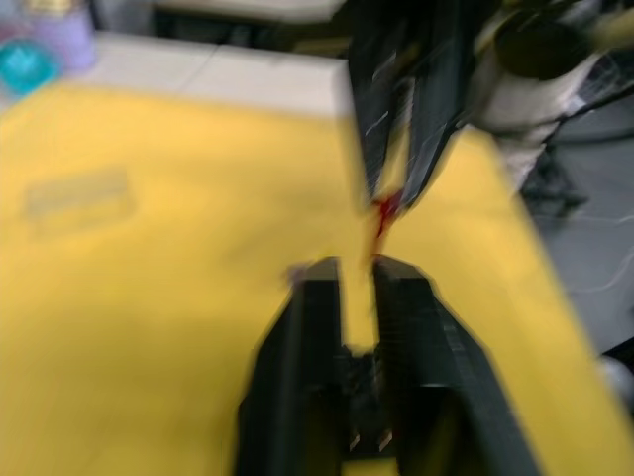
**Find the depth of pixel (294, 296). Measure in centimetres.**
8

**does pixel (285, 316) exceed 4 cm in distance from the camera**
yes

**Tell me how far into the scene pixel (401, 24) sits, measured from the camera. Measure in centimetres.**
11

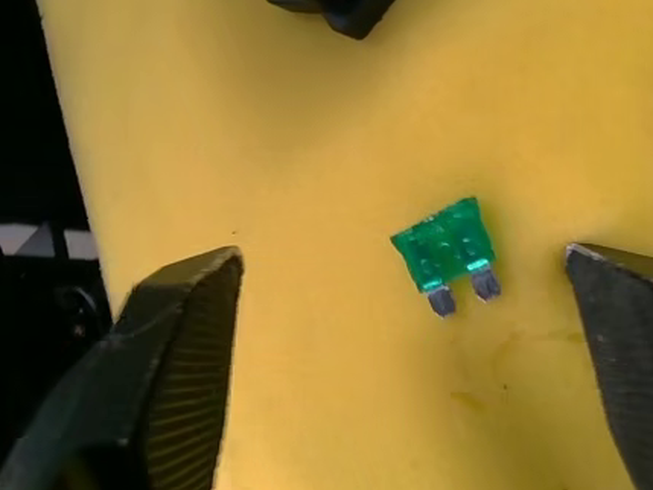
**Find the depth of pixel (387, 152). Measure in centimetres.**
12

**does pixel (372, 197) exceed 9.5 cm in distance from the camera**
yes

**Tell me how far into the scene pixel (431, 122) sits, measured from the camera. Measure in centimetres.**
12

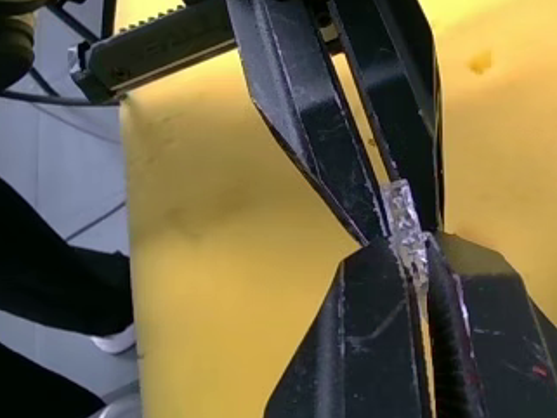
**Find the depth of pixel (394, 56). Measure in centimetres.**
12

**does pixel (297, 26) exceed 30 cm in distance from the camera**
no

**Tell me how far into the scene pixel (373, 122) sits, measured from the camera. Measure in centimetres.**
11

